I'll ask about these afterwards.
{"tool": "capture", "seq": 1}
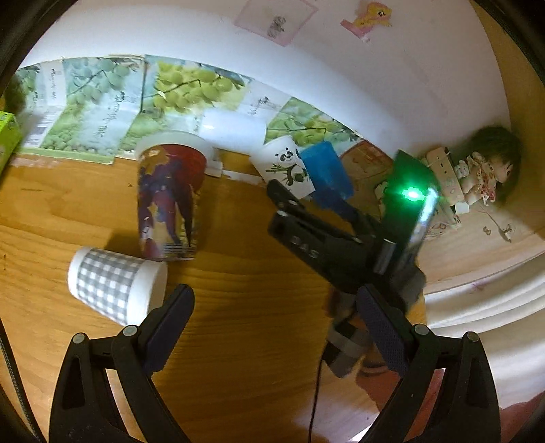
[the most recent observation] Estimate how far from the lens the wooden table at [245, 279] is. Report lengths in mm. 244
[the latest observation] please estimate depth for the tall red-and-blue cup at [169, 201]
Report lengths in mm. 163
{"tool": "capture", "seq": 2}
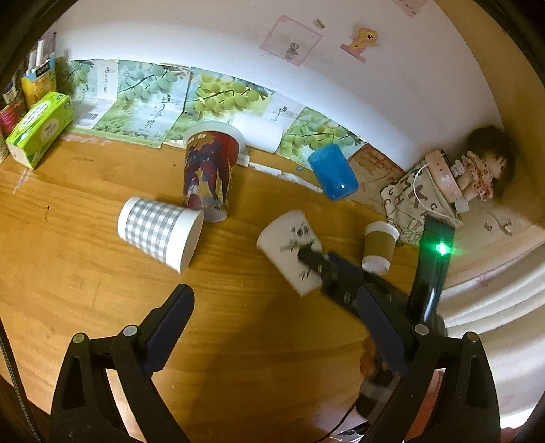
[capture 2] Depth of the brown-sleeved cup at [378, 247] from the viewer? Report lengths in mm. 343
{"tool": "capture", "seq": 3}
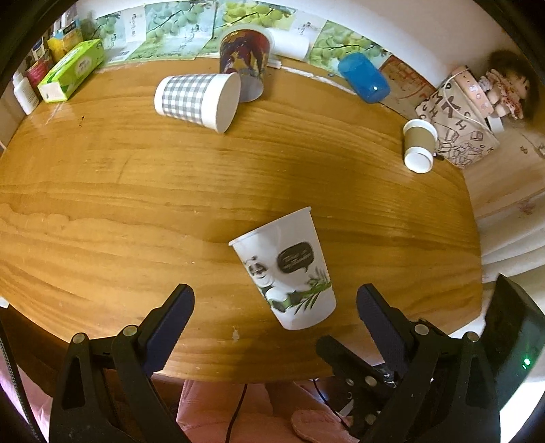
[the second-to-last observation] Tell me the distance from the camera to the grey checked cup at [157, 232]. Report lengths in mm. 180
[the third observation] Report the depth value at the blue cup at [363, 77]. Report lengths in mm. 296
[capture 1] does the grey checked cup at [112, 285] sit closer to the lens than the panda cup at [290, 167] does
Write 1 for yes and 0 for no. 1
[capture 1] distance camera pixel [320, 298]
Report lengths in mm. 288
